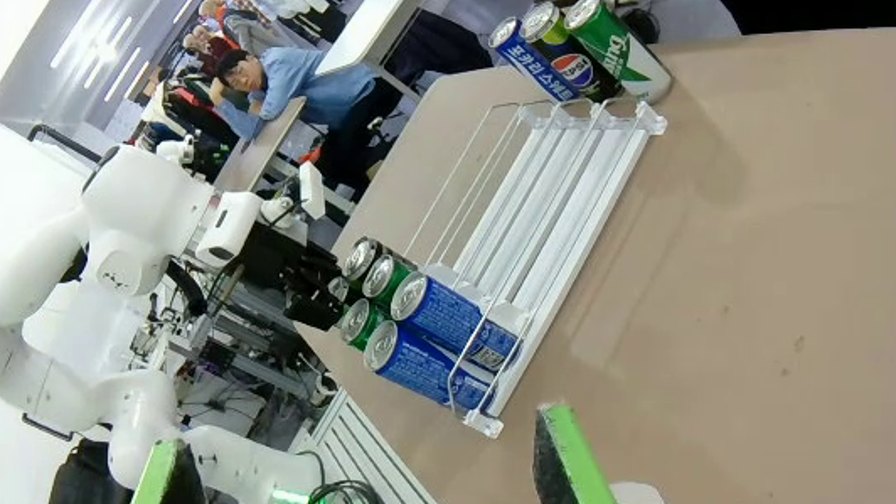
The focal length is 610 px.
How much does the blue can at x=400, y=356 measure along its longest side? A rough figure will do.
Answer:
roughly 13 cm
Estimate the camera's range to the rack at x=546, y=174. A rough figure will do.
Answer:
roughly 74 cm
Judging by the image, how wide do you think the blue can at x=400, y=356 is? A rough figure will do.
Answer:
roughly 5 cm
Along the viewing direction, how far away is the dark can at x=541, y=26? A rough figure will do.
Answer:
roughly 65 cm
